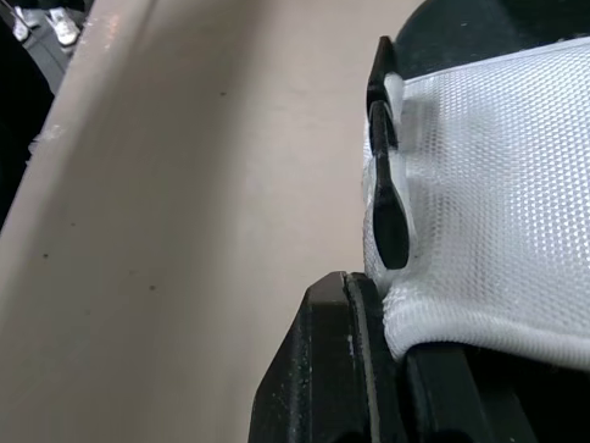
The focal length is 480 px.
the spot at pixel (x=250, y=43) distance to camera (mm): 220
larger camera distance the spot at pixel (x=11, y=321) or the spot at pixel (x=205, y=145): spot at pixel (x=205, y=145)
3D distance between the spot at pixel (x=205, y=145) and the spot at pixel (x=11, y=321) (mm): 88
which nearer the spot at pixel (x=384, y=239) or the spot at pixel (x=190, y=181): spot at pixel (x=384, y=239)
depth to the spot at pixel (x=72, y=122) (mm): 228
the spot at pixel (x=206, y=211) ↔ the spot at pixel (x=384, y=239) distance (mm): 95
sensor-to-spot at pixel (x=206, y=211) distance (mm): 160
